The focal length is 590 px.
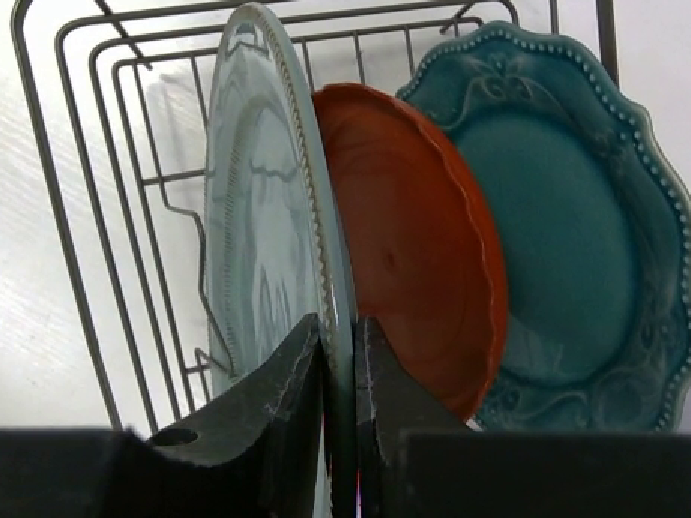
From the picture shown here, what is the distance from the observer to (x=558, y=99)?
0.226 meters

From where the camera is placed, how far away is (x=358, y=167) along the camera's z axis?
264 mm

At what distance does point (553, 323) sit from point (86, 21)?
27.3cm

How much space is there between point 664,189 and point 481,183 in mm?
98

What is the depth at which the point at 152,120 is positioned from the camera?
345 mm

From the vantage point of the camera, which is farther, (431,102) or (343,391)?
(431,102)

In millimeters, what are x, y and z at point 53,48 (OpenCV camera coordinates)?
(-164, -118, 332)

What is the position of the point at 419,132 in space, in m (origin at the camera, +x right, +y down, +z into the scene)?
(0.030, -0.051, 0.235)

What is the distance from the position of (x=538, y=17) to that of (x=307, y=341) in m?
0.322

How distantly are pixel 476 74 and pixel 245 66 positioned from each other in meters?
0.109

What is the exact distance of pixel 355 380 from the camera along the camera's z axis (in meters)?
0.099

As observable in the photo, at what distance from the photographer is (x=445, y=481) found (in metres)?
0.032

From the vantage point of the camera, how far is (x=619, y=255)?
0.225 m

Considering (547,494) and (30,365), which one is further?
(30,365)

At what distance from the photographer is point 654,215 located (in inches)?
7.90

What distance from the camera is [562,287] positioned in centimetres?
25.4

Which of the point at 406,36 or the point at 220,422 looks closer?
the point at 220,422

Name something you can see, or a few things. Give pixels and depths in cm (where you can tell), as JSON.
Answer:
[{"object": "teal plate", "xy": [576, 227], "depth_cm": 23.9}, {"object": "red plate", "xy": [418, 257]}]
